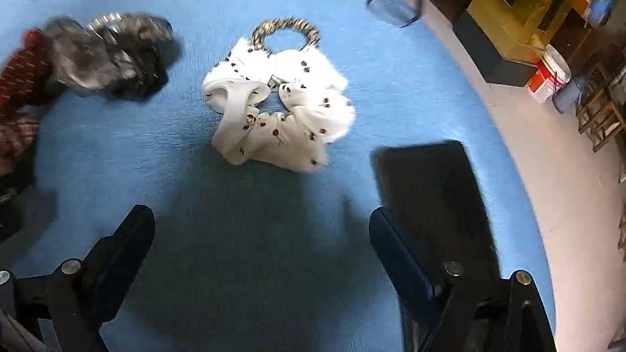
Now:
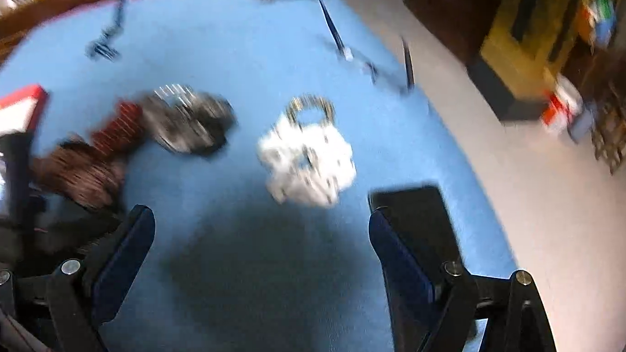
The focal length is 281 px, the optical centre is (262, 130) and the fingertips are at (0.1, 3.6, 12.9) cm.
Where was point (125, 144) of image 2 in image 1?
[27, 88]
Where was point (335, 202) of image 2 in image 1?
[323, 162]
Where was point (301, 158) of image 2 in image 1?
[267, 96]
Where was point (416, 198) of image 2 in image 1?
[435, 161]
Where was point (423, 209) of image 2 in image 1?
[445, 175]
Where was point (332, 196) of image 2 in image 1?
[318, 153]
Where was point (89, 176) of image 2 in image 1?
out of view
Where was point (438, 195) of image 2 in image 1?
[463, 156]
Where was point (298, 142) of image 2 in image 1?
[263, 71]
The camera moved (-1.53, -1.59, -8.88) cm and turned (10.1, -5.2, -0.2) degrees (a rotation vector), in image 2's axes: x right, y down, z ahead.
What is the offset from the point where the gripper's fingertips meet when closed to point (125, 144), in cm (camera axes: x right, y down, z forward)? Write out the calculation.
In image 1: (27, 88)
Lens distortion: too large to triangulate
Depth ≈ 25.3 cm
Right of the camera ≈ -13.5 cm
Down from the camera ≈ 1.3 cm
From the fingertips = (right, down, depth) − fingertips = (-13.5, 1.3, 25.3) − (0.1, 3.6, 12.9) = (-13.6, -2.3, 12.4) cm
Between the fingers? no
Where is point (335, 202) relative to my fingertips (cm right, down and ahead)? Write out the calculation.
In image 1: (323, 162)
Lens distortion: too large to triangulate
Depth ≈ 24.4 cm
Right of the camera ≈ 6.7 cm
Down from the camera ≈ 6.6 cm
From the fingertips = (right, down, depth) − fingertips = (6.7, 6.6, 24.4) − (0.1, 3.6, 12.9) = (6.6, 3.0, 11.5) cm
Between the fingers? no
